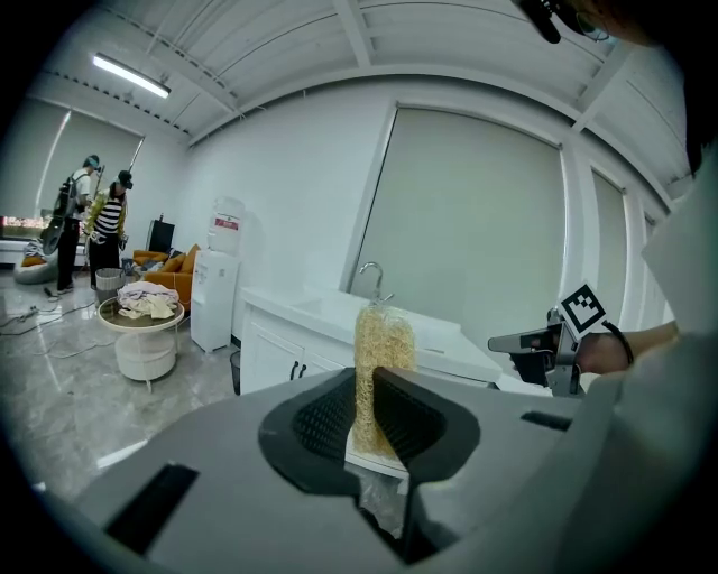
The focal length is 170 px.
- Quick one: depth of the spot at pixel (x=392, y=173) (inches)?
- ~45.9 inches
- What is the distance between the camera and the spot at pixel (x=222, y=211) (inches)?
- ~44.4 inches
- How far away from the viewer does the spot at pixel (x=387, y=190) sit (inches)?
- ~46.3 inches
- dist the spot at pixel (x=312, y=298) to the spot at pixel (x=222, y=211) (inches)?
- ~45.8 inches
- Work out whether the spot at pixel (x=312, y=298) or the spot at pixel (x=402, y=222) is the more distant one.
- the spot at pixel (x=402, y=222)
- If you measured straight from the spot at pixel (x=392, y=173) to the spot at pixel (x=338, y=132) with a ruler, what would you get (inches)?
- ~22.9 inches
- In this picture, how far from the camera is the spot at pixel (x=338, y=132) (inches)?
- ~43.6 inches
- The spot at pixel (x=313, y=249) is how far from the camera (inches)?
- ~45.2 inches
